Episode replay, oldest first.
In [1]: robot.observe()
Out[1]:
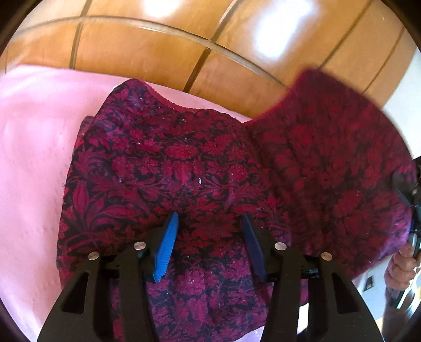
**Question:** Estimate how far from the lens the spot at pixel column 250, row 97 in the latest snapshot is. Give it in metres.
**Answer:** 0.510 m.

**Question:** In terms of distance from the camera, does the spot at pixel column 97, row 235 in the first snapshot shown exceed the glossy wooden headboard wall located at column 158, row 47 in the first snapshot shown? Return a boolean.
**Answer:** False

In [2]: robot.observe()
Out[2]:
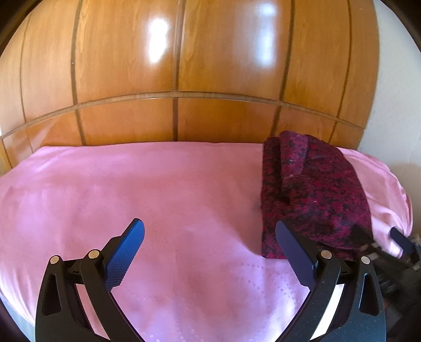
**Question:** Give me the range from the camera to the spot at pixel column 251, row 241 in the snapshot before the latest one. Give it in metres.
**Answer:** 0.096 m.

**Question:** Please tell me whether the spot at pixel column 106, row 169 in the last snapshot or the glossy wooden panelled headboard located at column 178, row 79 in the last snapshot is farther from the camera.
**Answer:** The glossy wooden panelled headboard located at column 178, row 79 in the last snapshot.

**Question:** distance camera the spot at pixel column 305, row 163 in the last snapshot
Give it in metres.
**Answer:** 0.213 m.

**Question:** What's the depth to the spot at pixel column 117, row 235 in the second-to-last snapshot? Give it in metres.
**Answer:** 0.091 m.

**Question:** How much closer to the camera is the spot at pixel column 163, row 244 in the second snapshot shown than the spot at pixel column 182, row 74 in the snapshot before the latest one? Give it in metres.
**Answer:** 0.195 m.

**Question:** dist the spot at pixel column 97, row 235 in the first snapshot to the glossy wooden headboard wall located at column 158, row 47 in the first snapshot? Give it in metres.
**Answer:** 0.463 m.

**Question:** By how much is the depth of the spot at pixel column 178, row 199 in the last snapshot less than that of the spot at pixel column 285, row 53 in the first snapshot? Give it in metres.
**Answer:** 0.083 m.

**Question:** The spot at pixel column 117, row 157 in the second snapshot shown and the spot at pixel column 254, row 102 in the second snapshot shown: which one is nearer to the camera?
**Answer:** The spot at pixel column 117, row 157 in the second snapshot shown.

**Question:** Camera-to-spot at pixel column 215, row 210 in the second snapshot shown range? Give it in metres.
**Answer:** 0.272 m.

